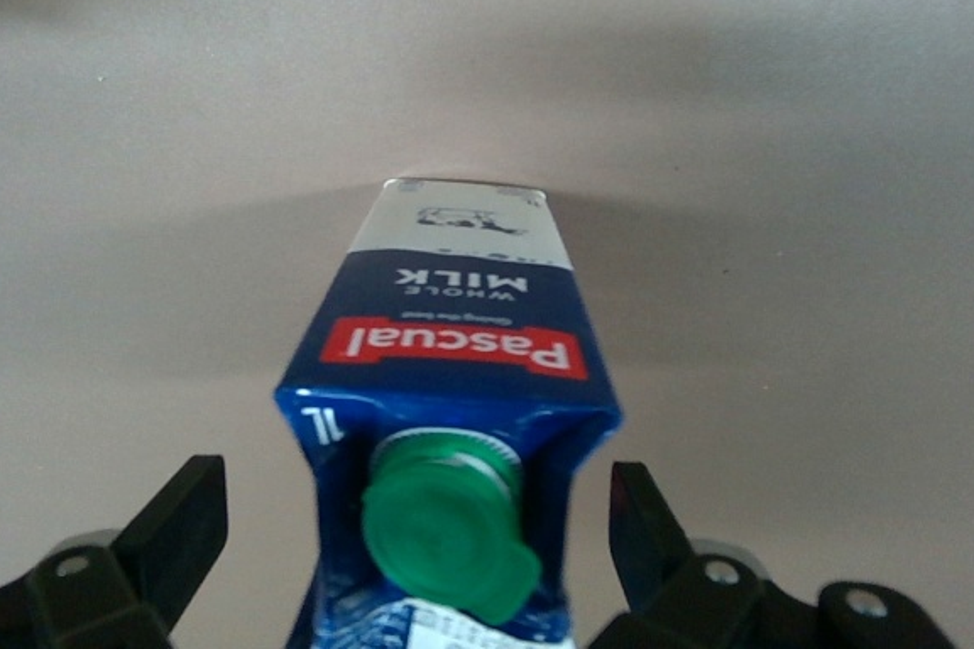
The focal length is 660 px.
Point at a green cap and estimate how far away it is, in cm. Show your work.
Location: (445, 489)
Edges: (435, 600), (477, 432)
Size in pixels = √((477 - 435)² + (600 - 432)²) = 173 px
Real size ≈ 3.1 cm
Distance = focal length × real size / size in pixels = 660 × 3.1 / 173 = 11.8 cm
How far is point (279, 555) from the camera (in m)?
0.38
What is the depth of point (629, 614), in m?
0.09
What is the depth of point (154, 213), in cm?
31.1
